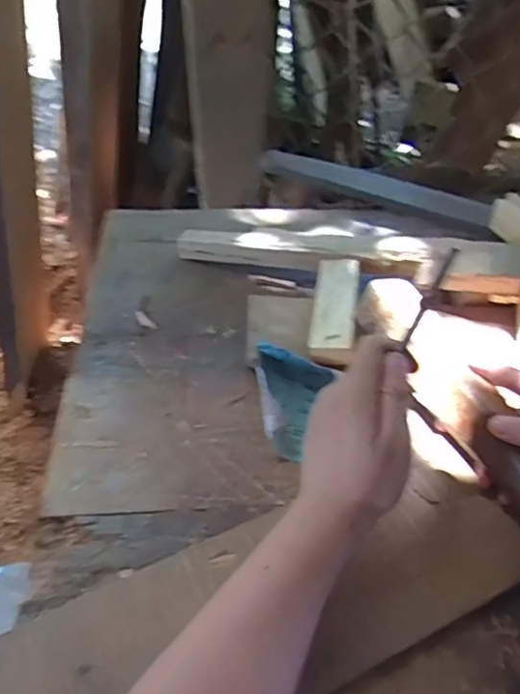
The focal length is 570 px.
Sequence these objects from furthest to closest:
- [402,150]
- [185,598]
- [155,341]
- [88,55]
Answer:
[402,150], [88,55], [155,341], [185,598]

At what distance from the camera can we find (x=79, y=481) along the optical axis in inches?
17.82

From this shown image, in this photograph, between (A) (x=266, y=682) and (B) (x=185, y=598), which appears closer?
(A) (x=266, y=682)

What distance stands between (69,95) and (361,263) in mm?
843

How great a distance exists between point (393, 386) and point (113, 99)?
3.723 ft

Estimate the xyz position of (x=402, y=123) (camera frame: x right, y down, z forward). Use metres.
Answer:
(0.538, -0.837, 2.245)

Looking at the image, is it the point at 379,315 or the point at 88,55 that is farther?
the point at 88,55

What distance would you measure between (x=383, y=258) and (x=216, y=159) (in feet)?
1.508

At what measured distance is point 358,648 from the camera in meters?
0.358

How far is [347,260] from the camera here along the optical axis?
59.4 cm

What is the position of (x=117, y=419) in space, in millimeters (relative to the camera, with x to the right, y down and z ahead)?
(-128, 66, 501)

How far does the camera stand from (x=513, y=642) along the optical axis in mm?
372

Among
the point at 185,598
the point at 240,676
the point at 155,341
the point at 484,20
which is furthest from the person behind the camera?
the point at 484,20

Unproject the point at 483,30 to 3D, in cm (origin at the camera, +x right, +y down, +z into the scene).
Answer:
(30.1, -42.3, 81.2)

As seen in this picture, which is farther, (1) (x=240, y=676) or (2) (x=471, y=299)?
(2) (x=471, y=299)

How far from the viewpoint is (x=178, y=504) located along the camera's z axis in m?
0.444

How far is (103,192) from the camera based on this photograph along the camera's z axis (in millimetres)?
1335

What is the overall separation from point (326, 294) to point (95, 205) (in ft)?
3.032

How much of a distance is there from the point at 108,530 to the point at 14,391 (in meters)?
0.899

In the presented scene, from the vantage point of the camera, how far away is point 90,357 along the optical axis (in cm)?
54.8

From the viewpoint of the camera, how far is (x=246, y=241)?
638 mm

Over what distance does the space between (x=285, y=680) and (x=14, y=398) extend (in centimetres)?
107.8

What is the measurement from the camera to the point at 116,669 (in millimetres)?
338
